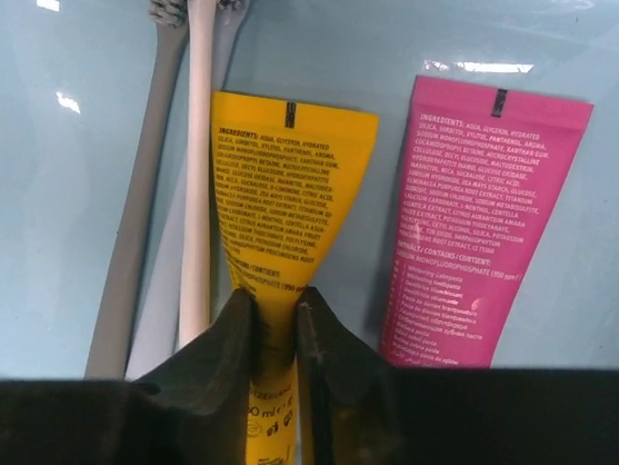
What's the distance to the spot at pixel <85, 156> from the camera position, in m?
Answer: 0.149
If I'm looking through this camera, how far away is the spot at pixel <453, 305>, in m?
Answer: 0.135
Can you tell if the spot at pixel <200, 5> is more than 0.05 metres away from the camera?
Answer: yes
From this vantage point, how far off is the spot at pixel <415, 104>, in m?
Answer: 0.129
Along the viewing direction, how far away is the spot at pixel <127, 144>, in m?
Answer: 0.146
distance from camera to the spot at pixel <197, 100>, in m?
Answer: 0.127
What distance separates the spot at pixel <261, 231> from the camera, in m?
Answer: 0.130
